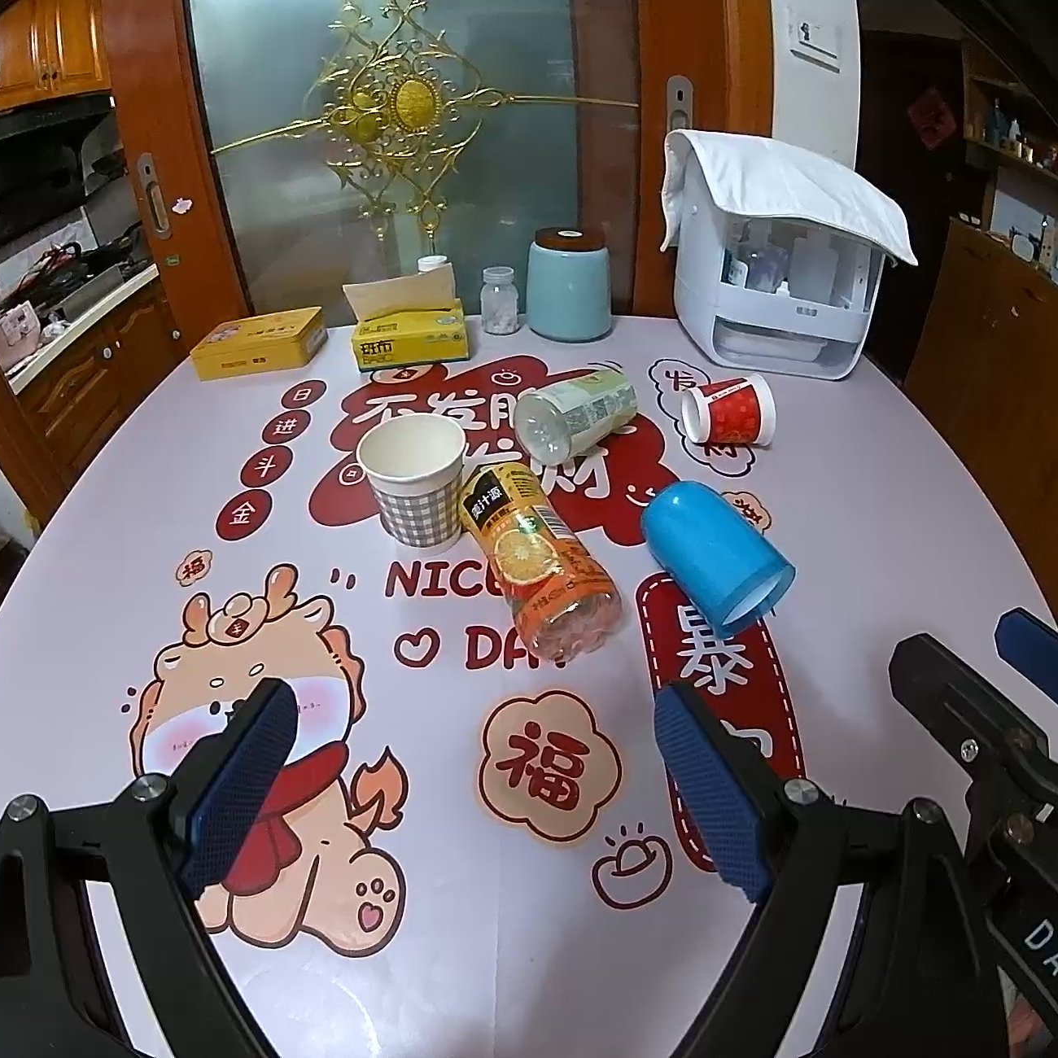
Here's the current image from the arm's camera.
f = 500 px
**Question:** Which side of the blue cup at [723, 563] would you tap to send it toward the middle of the picture, left or right?
**Answer:** right

**Question:** If a printed copy of the photo were rotated by 180 degrees once, where would the blue cup be, left or right?
**Answer:** left

